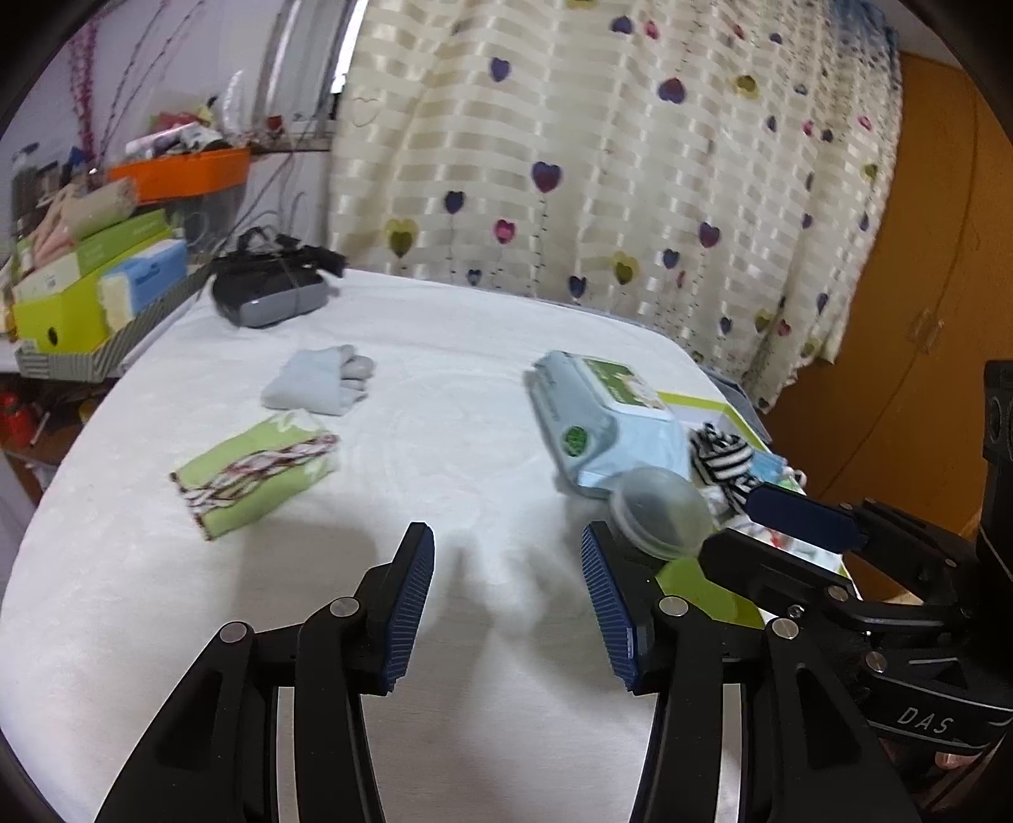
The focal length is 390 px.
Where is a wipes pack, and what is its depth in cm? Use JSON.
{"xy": [606, 424], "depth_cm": 27.0}
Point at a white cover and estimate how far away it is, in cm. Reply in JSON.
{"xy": [508, 721], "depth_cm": 15.6}
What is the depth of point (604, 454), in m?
0.260
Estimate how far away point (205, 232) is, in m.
0.494
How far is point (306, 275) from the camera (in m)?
0.388
